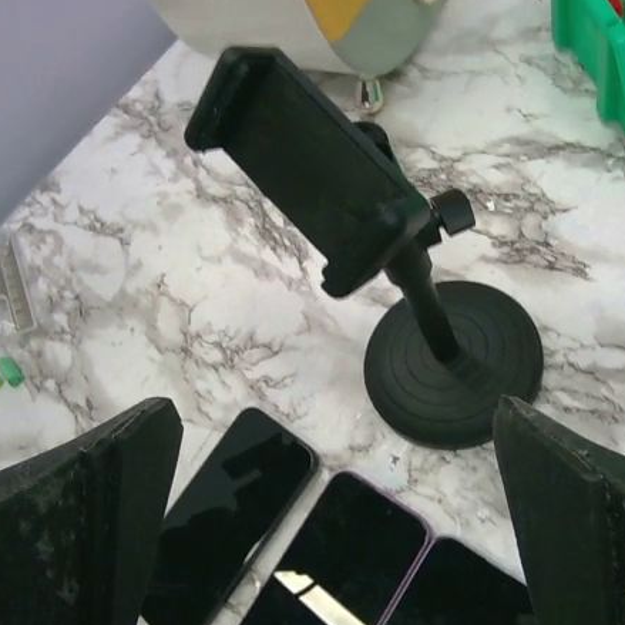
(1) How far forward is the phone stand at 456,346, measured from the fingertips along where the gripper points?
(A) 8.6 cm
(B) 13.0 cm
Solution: B
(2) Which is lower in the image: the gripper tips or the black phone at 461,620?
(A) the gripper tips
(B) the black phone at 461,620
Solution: B
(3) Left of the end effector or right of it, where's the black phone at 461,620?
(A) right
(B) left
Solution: A
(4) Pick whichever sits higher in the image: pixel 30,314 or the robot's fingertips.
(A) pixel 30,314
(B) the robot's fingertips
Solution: A
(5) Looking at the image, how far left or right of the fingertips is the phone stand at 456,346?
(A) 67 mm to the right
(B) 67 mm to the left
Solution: A
